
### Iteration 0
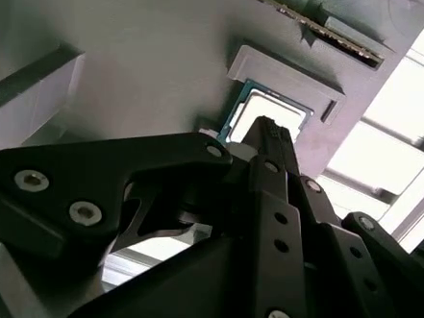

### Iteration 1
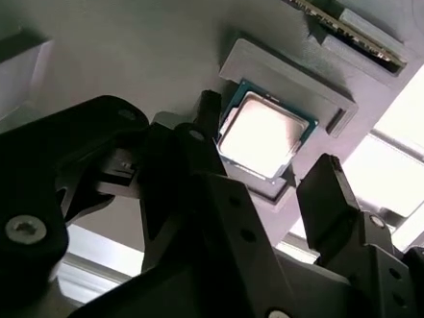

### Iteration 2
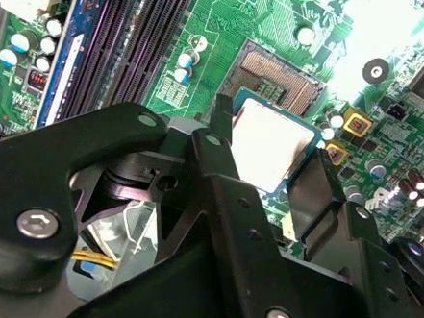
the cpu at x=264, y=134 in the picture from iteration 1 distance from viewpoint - 6 in.

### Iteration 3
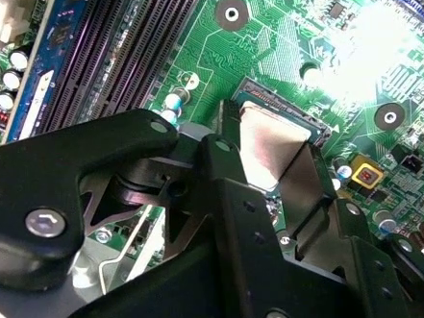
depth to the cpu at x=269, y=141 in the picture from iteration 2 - 6 in.
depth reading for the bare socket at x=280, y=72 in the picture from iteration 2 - 7 in.

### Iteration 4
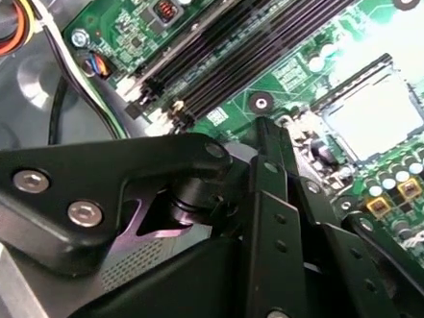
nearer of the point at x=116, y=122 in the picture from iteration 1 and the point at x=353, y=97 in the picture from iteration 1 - The point at x=116, y=122 in the picture from iteration 1.
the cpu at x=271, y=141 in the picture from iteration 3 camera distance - 6 in.

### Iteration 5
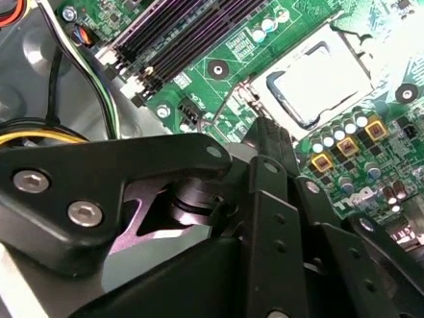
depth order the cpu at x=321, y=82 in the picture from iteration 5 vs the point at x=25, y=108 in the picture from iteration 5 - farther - The point at x=25, y=108 in the picture from iteration 5.
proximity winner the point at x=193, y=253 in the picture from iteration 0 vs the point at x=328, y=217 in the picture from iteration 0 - The point at x=193, y=253 in the picture from iteration 0.
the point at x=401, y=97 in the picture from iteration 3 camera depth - 6 in.
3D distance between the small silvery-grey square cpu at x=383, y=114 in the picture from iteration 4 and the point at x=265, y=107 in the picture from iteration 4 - 2 in.
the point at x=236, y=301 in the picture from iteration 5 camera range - 3 in.
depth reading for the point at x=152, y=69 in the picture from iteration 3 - 6 in.
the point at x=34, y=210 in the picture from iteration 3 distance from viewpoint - 3 in.
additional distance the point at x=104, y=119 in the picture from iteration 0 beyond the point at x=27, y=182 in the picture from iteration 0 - 5 in.
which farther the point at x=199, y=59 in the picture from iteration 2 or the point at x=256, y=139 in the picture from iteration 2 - The point at x=199, y=59 in the picture from iteration 2.
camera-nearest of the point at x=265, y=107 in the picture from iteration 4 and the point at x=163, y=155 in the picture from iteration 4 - The point at x=163, y=155 in the picture from iteration 4.
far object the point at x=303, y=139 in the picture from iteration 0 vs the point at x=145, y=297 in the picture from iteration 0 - The point at x=303, y=139 in the picture from iteration 0.
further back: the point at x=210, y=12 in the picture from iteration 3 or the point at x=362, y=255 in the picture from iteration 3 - The point at x=210, y=12 in the picture from iteration 3.
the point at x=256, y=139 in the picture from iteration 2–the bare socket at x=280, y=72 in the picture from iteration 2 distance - 2 in.
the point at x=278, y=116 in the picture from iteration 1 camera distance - 6 in.
